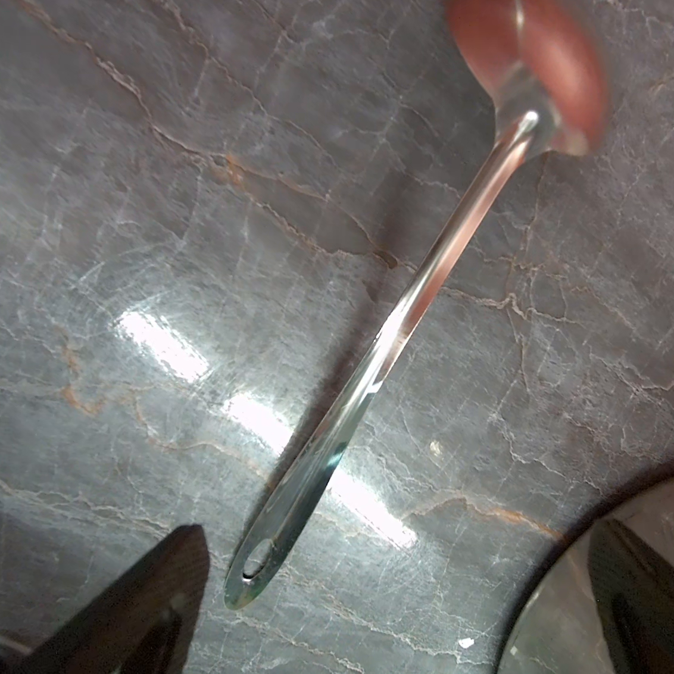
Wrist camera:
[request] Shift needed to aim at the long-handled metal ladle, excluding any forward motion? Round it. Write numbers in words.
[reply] right by four centimetres, up by ten centimetres
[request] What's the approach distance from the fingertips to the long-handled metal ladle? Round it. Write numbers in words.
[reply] eight centimetres
